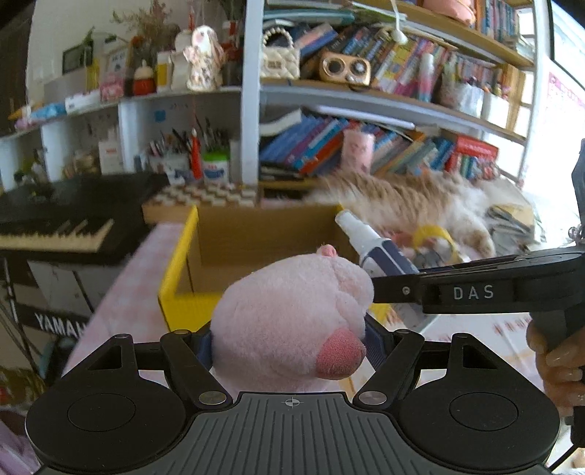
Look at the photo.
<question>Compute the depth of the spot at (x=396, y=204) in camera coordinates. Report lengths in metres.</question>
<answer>Approximately 0.584 m</answer>
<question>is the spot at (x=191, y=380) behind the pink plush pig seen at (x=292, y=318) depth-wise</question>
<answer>No</answer>
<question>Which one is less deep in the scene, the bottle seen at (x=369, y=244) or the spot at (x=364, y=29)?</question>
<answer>The bottle seen at (x=369, y=244)</answer>
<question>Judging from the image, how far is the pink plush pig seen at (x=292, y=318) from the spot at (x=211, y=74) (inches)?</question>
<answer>Approximately 27.9 in</answer>
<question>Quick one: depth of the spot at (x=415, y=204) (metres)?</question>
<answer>Approximately 0.583 m</answer>
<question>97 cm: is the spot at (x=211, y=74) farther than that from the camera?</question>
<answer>No</answer>
